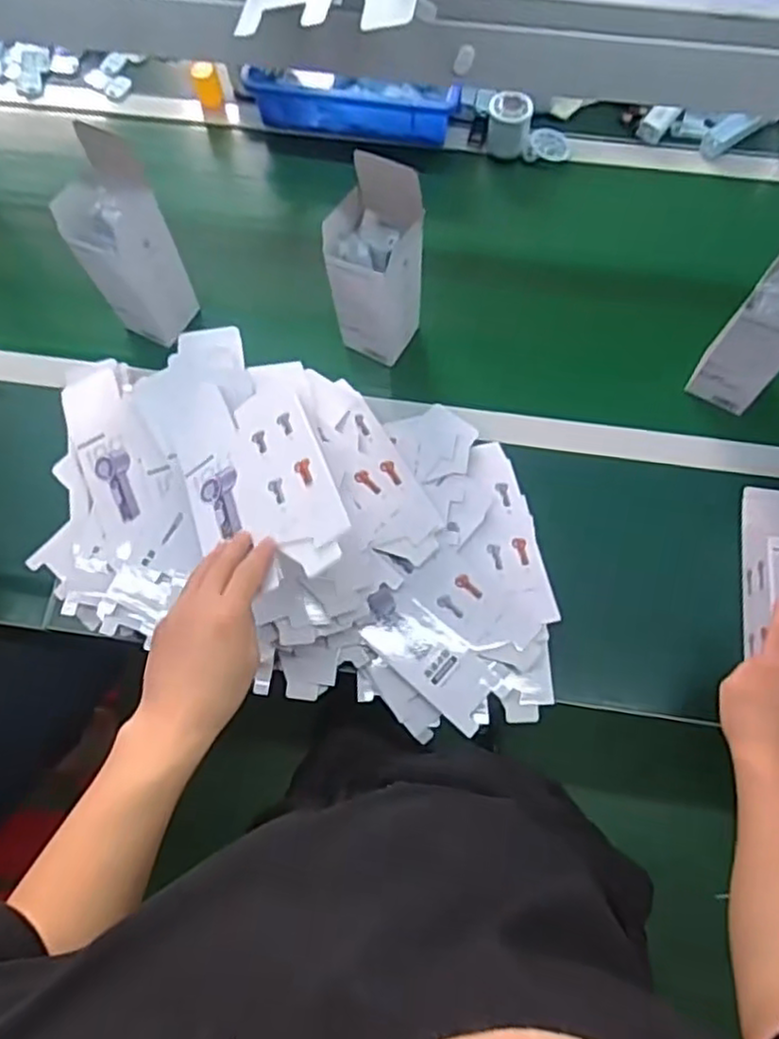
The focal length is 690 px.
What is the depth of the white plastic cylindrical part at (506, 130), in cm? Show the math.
Edges: (509, 91), (509, 161)
True size ≈ 9.0 cm
Size in pixels = 161 - 91 = 70 px
Depth = focal length * true size / size in pixels = 690 * 9.0 / 70 = 88.7 cm
